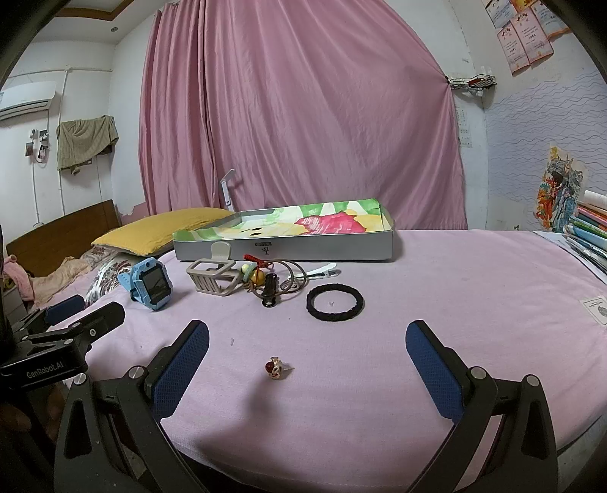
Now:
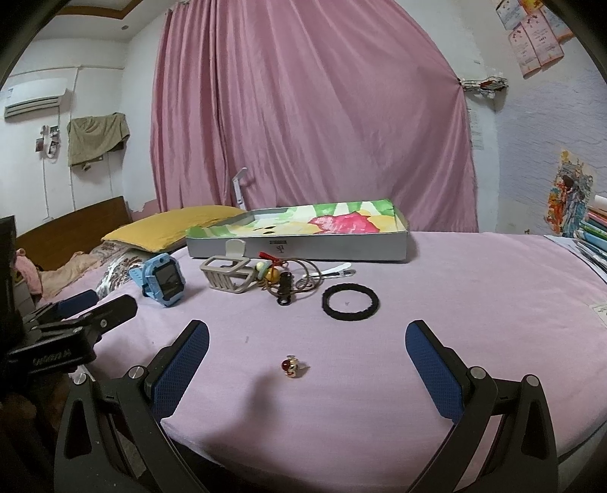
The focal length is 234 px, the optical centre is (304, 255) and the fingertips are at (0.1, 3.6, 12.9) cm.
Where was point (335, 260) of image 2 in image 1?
[320, 260]
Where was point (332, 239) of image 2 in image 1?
[318, 239]
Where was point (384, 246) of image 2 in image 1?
[370, 246]
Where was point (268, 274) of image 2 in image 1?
[253, 276]
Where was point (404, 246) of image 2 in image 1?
[390, 245]
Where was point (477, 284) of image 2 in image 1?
[468, 283]
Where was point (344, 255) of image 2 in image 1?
[330, 255]
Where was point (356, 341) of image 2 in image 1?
[352, 342]
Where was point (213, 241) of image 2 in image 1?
[199, 244]
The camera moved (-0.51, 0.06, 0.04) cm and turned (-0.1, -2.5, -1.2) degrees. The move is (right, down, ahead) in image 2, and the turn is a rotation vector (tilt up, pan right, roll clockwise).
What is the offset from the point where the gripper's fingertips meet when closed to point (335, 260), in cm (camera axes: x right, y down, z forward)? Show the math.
Match in image 1: (320, 260)
Lens distortion: small
Corrected for the turn = (320, 260) rotated by (0.1, 2.5, 1.2) degrees = (330, 260)
Disparity in x = 330 - 335 = -5 px, too small to triangulate
Depth by eye ≈ 29.8 cm
Right of the camera = (x - centre x) · depth / focal length = (335 - 304) · 29.8 / 234 = 3.9 cm
Down from the camera = (y - centre y) · depth / focal length = (260 - 255) · 29.8 / 234 = 0.6 cm
Offset = (right, down, depth) - fingertips = (3.9, 0.6, 29.8) - (0.1, 3.6, 12.9) = (3.8, -3.0, 16.9) cm
Would the fingertips close on that exact spot? no
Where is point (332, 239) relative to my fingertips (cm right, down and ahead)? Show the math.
Match in image 1: (318, 239)
Lens distortion: small
Corrected for the turn = (318, 239) rotated by (0.1, 2.5, 1.2) degrees = (329, 239)
Disparity in x = 329 - 332 = -3 px, too small to triangulate
Depth by eye ≈ 28.4 cm
Right of the camera = (x - centre x) · depth / focal length = (332 - 304) · 28.4 / 234 = 3.4 cm
Down from the camera = (y - centre y) · depth / focal length = (239 - 255) · 28.4 / 234 = -1.9 cm
Offset = (right, down, depth) - fingertips = (3.4, -1.9, 28.4) - (0.1, 3.6, 12.9) = (3.3, -5.5, 15.5) cm
Would the fingertips close on that exact spot? no
